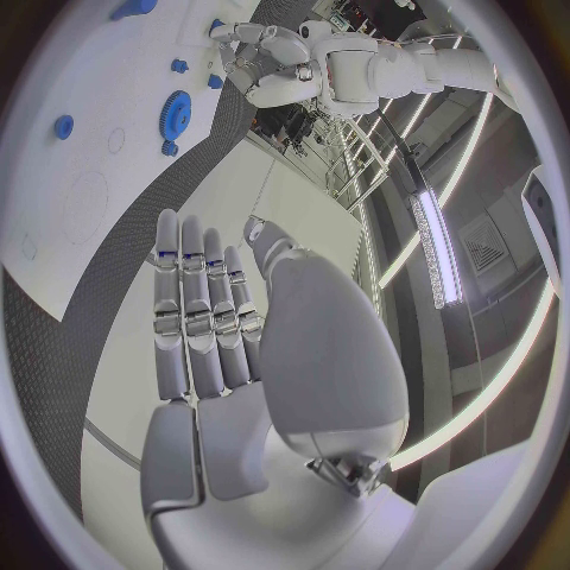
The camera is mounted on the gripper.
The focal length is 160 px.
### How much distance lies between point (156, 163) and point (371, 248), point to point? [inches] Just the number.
100.5

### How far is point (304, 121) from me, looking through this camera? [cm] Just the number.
150.4

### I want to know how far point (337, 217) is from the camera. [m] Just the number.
1.253

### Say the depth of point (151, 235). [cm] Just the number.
28.0

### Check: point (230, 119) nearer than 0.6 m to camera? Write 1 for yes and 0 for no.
1

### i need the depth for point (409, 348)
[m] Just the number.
1.755

